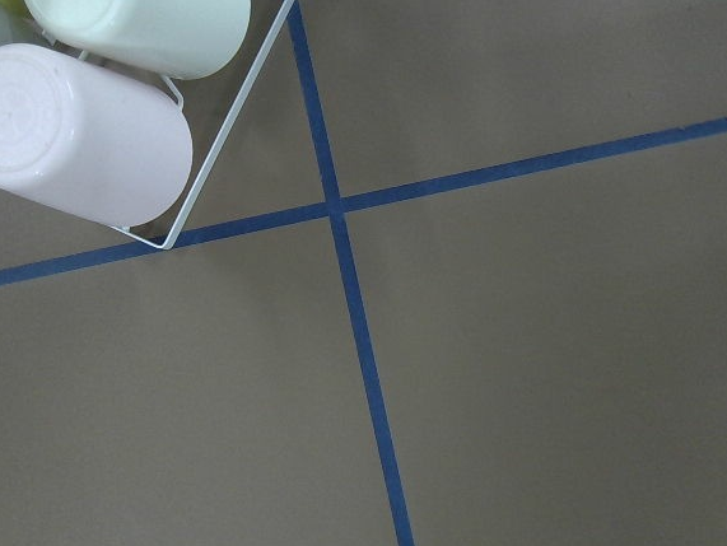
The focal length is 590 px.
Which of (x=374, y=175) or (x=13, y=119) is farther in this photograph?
(x=374, y=175)

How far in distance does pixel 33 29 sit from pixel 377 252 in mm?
222

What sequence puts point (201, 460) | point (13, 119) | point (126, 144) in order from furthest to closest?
point (201, 460)
point (126, 144)
point (13, 119)

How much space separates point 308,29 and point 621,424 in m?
0.33

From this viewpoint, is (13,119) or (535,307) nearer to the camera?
(13,119)

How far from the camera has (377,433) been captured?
38.3 centimetres

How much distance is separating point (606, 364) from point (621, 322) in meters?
0.03

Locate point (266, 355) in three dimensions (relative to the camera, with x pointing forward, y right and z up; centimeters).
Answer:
(38.4, -6.3, -5.4)

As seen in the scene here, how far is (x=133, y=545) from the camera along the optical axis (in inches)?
14.95

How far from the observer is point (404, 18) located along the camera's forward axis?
1.276 ft

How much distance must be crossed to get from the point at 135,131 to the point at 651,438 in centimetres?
35.5

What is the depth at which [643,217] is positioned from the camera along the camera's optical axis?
38.8cm

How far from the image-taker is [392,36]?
38.9 centimetres

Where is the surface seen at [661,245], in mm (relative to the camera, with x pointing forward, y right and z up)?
(387, 194, 18)

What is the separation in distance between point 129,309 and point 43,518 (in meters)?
0.14

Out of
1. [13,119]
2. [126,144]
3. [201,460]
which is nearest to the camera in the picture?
[13,119]

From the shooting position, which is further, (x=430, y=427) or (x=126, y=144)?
(x=430, y=427)

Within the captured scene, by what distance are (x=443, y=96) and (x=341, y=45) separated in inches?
2.95

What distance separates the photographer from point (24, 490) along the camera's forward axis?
38.0 centimetres

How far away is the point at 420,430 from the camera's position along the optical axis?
0.38 metres

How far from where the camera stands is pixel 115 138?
24.4 cm

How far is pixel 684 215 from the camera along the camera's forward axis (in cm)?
38.8

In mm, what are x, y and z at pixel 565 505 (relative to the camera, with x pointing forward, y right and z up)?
(383, 130, -150)
